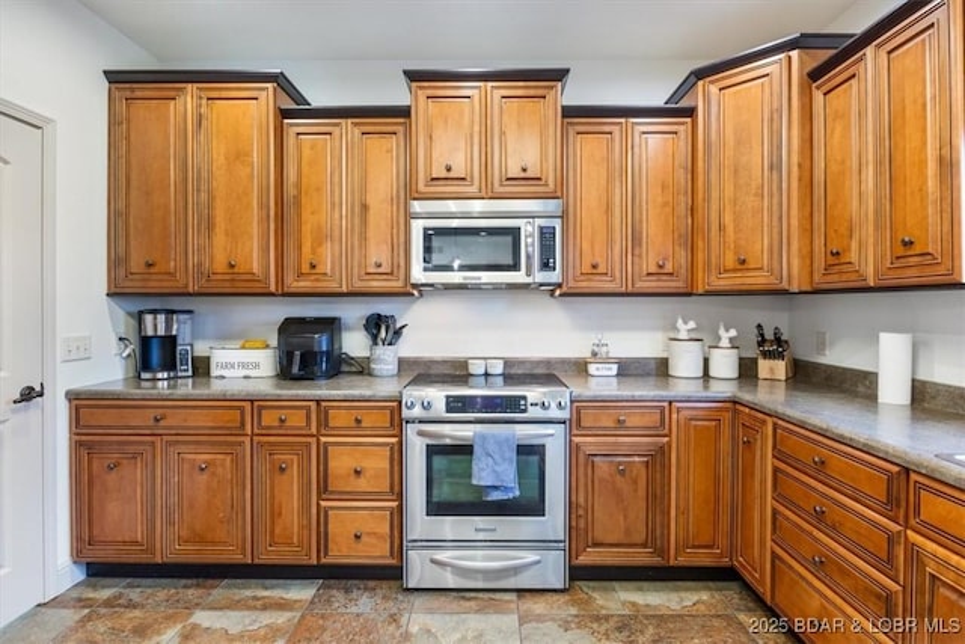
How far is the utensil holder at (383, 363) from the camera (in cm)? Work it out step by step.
Edges: (383, 345), (383, 377)
Physical size ≈ 18.6 cm
Size in the image = 377 − 345 = 32 px
Focal length ≈ 500 px
Depth = focal length × physical size / size in the image = 500 × 18.6 / 32 = 290.6 cm
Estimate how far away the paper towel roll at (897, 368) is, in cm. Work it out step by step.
Edges: (896, 332), (893, 404)
Physical size ≈ 29.9 cm
Size in the image = √((896 − 893)² + (404 − 332)²) = 72 px
Depth = focal length × physical size / size in the image = 500 × 29.9 / 72 = 207.6 cm
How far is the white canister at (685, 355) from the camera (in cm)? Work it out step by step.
Edges: (685, 338), (685, 378)
Physical size ≈ 23.0 cm
Size in the image = 378 − 338 = 40 px
Depth = focal length × physical size / size in the image = 500 × 23.0 / 40 = 287.5 cm
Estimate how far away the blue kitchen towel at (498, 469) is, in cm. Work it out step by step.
Edges: (493, 429), (496, 500)
Physical size ≈ 32.9 cm
Size in the image = √((496 − 493)² + (500 − 429)²) = 71 px
Depth = focal length × physical size / size in the image = 500 × 32.9 / 71 = 231.7 cm
